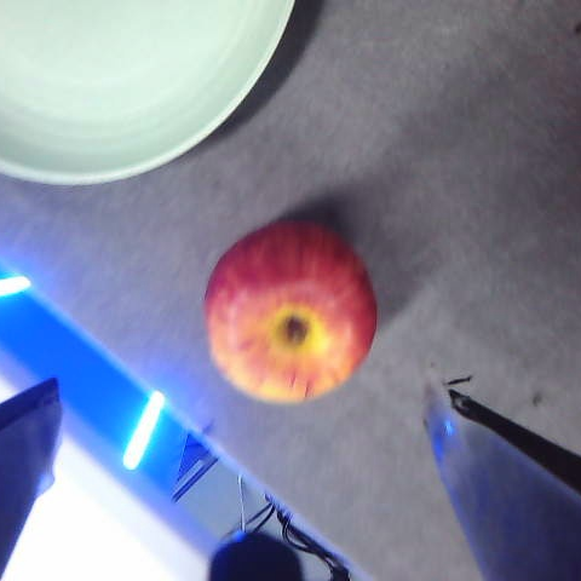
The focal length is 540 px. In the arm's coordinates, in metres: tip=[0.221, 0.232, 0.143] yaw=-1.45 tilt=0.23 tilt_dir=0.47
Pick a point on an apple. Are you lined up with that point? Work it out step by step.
Apple: at (292, 309)
Where the gripper would land: (261, 326)
Error right in the picture: about 0.012 m
Error up in the picture: about 0.007 m
Picture right, in the arm's axes = (cos(yaw), sin(yaw)) = (cos(-1.45), sin(-1.45)) = (0.121, -0.993)
Picture up, in the arm's axes = (-sin(yaw), cos(yaw)) = (0.993, 0.121)
Move = error right * picture right + error up * picture up = 0.012 * (0.121, -0.993) + 0.007 * (0.993, 0.121) = (0.008, -0.011) m
New position = tip + move = (0.221, 0.232) + (0.008, -0.011) = (0.229, 0.221) m
Distance to move = sqrt(0.008^2 + (-0.011)^2) = 0.014 m
Lined up (within 0.02 m)? 0.014 < 0.02, so yes
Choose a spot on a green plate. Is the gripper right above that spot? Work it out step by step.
Green plate: at (81, 85)
Where the gripper would land: (261, 326)
Error right in the picture: about -0.087 m
Error up in the picture: about 0.099 m
Picture right, in the arm's axes = (cos(yaw), sin(yaw)) = (cos(-1.45), sin(-1.45)) = (0.121, -0.993)
Picture up, in the arm's axes = (-sin(yaw), cos(yaw)) = (0.993, 0.121)
Move = error right * picture right + error up * picture up = -0.087 * (0.121, -0.993) + 0.099 * (0.993, 0.121) = (0.088, 0.098) m
New position = tip + move = (0.221, 0.232) + (0.088, 0.098) = (0.309, 0.330) m
Distance to move = sqrt(0.088^2 + 0.098^2) = 0.132 m
Lined up (within 0.02 m)? 0.132 >= 0.02, so no
